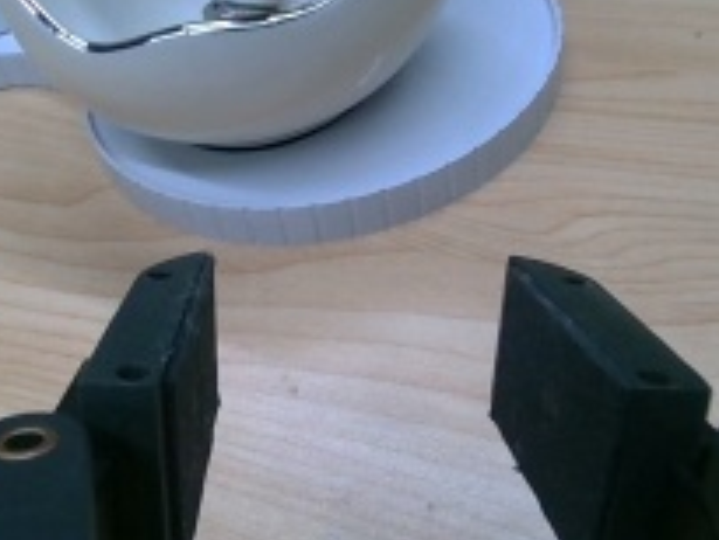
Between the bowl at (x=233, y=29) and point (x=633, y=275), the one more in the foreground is the bowl at (x=233, y=29).
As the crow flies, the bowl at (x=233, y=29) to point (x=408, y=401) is 3.9 inches.
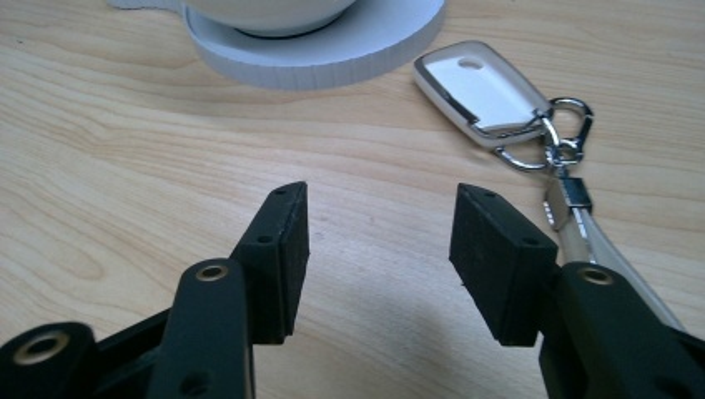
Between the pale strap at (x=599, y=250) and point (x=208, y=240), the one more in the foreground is the pale strap at (x=599, y=250).
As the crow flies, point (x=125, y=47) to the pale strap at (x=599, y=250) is 11.1 inches.
